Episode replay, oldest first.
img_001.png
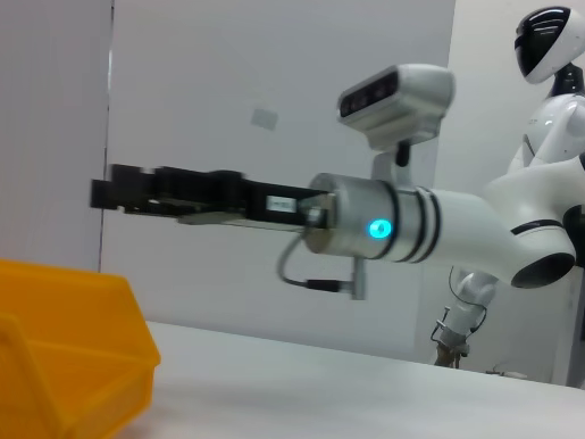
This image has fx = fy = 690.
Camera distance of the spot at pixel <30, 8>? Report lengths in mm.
681
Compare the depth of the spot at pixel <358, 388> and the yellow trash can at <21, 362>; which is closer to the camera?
yellow trash can at <21, 362>
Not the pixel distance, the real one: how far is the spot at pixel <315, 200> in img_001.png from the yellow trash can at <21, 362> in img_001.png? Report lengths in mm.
225
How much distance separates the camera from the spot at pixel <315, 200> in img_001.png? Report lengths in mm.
503
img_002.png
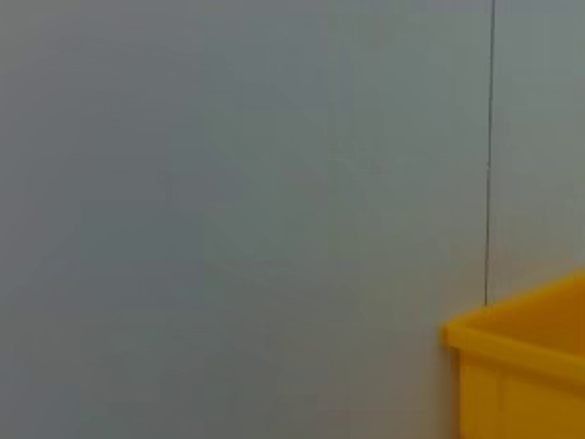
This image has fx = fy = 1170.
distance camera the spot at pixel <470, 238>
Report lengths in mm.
571
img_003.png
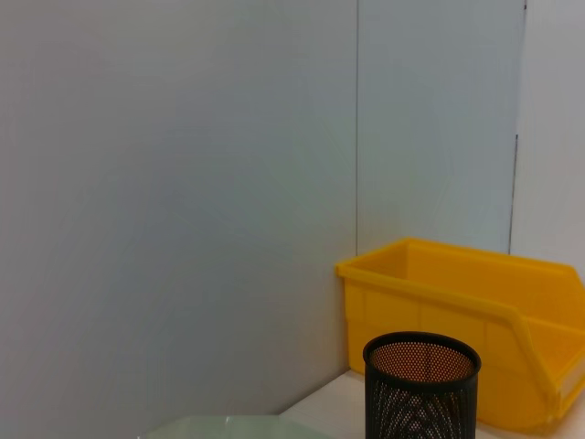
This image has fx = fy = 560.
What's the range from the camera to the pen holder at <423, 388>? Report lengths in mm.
366
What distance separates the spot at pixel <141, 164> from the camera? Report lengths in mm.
386
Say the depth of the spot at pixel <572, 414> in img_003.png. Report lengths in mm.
509
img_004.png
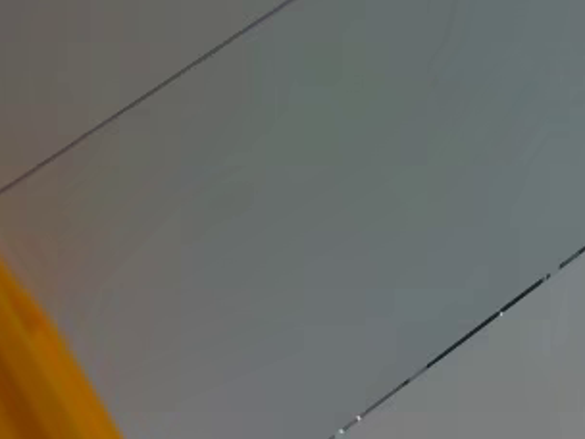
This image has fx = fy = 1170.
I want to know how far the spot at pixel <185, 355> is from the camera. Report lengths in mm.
704
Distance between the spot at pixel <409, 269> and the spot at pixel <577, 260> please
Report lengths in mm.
186
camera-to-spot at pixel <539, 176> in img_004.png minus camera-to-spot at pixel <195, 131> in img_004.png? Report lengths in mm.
216
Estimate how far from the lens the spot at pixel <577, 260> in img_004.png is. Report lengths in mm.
904
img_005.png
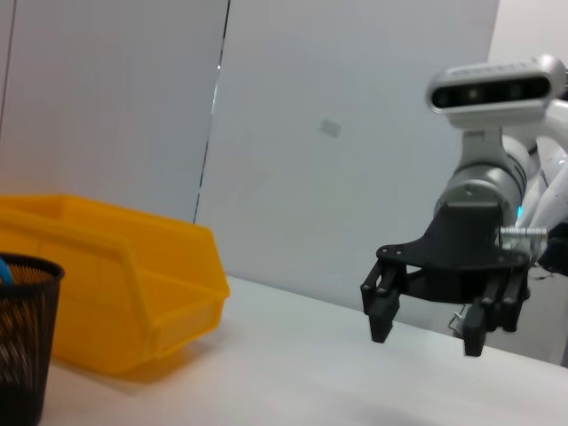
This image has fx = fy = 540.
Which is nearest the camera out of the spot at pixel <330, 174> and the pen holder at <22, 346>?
pen holder at <22, 346>
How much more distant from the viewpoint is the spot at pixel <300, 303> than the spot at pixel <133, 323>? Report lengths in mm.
361
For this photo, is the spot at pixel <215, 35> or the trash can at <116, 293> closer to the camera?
trash can at <116, 293>
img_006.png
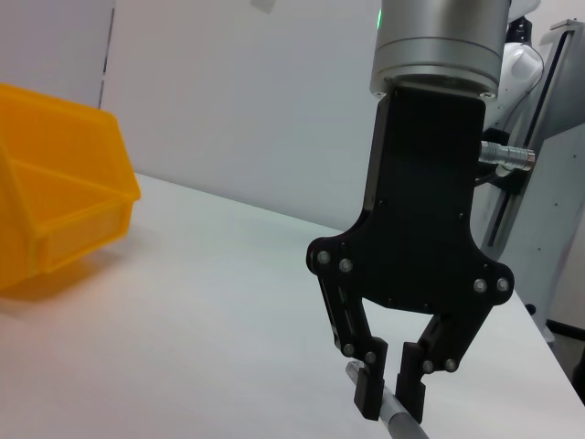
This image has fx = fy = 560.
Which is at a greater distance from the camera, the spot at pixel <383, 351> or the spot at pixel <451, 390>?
spot at pixel <451, 390>
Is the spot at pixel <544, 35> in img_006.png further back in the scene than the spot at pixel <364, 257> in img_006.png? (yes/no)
Yes
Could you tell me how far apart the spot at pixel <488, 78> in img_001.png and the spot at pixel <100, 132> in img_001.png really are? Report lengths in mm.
1736
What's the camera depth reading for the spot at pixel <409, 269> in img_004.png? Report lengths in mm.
783
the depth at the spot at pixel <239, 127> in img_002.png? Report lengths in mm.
452
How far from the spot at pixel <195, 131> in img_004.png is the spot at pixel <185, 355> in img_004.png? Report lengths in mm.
174
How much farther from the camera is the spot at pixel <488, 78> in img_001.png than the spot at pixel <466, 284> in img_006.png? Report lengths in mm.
2062
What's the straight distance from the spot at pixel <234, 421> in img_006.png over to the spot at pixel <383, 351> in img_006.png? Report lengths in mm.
114
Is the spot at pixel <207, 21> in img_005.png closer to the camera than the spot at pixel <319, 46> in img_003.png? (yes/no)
No
